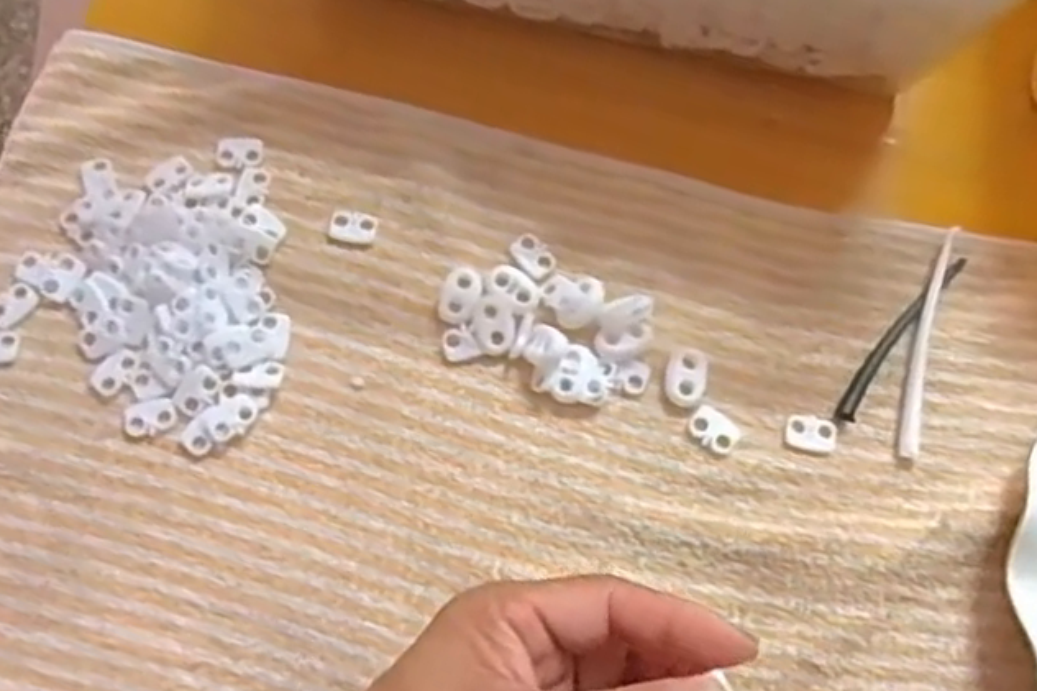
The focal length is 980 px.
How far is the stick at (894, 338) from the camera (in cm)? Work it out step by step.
Endpoints: (954, 258), (835, 424)
Real size ≈ 7.8 cm
Size in the image = sqrt((954 - 835)^2 + (424 - 258)^2) = 204 px
Distance = focal length * real size / size in the image = 980 * 7.8 / 204 = 37.5 cm
